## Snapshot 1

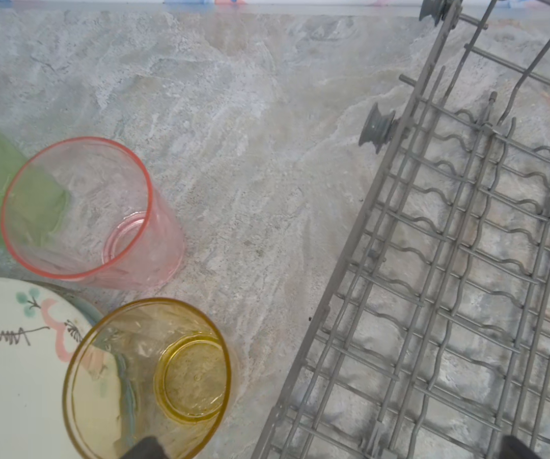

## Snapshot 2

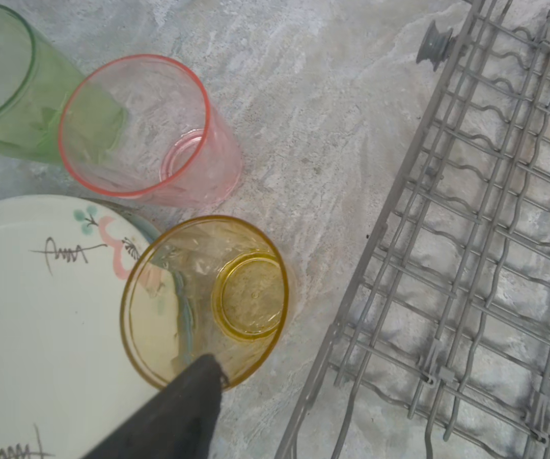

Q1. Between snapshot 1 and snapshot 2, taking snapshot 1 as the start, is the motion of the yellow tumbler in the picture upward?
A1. Yes.

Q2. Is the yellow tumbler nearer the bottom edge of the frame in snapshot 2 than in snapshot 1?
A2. No.

